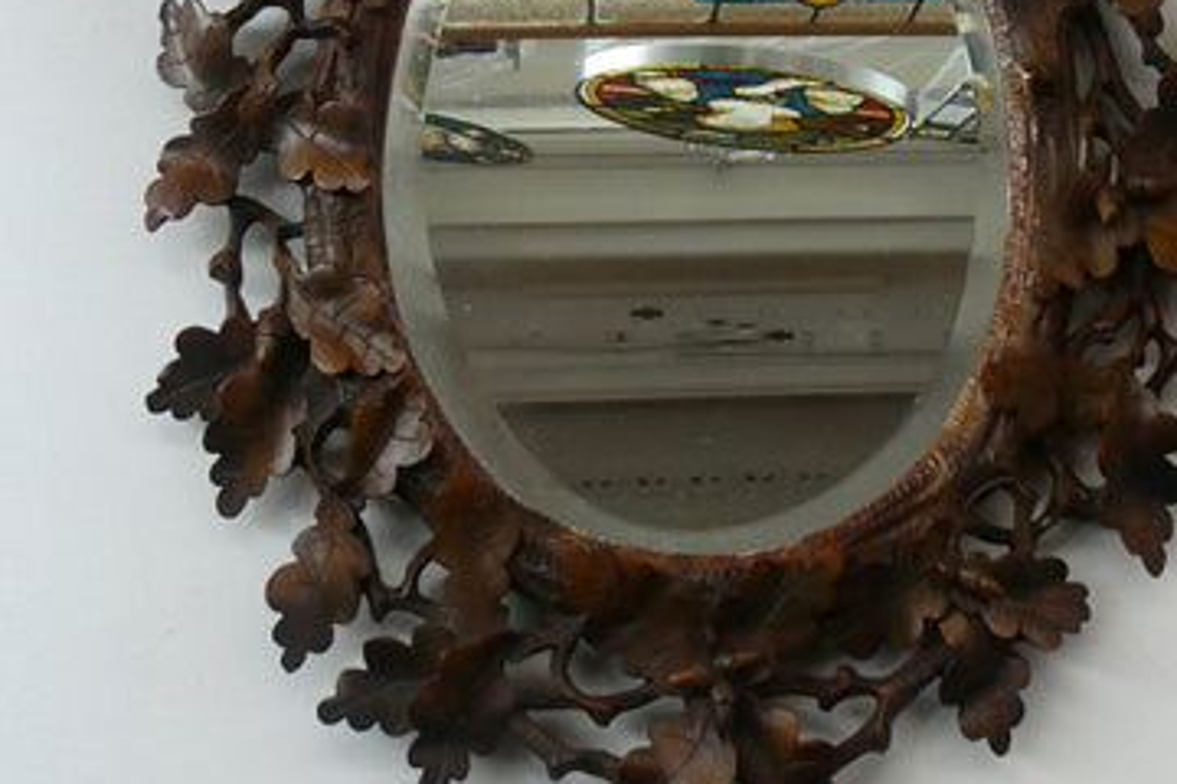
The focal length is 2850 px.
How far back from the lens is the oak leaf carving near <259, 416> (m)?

0.876 m

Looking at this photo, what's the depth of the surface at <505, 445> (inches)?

35.1 in

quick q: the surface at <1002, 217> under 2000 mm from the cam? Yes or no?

yes

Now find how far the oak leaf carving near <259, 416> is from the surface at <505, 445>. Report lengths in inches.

3.0 in

